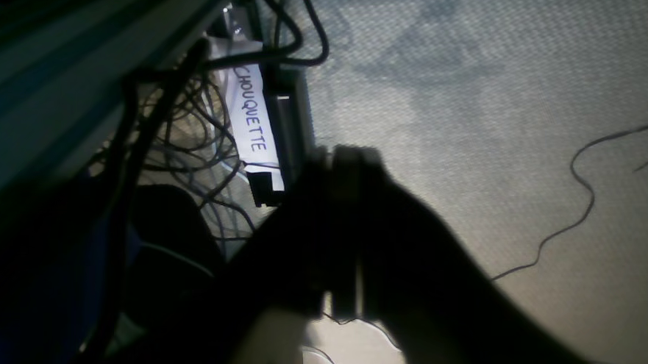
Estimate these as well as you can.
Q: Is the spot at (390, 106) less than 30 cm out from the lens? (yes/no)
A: no
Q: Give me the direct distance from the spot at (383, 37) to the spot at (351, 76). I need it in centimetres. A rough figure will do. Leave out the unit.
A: 7
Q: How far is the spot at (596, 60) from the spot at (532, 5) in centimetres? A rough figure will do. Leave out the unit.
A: 13
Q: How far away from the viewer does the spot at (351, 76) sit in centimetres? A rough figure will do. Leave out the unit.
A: 62
